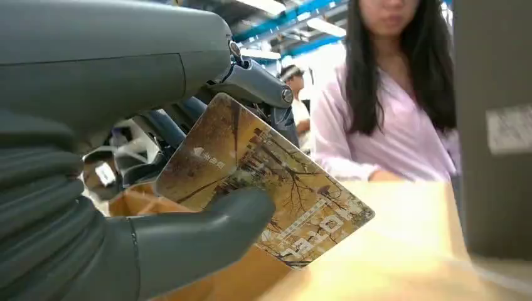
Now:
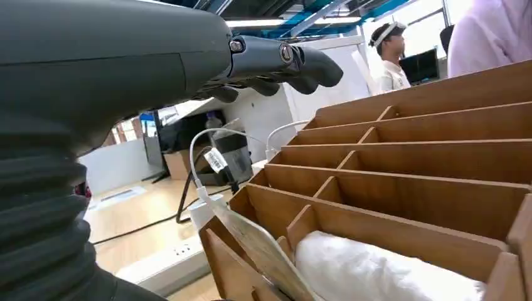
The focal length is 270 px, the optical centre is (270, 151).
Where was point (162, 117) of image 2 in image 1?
hidden
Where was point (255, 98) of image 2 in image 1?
hidden
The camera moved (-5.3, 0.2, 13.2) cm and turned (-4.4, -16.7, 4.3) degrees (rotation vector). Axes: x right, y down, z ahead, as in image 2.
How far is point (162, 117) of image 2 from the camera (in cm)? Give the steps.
Same point in image 1: hidden, so can't triangulate
Depth ≈ 114.8 cm
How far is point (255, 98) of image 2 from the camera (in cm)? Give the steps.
Same point in image 1: hidden, so can't triangulate
Depth ≈ 83.2 cm
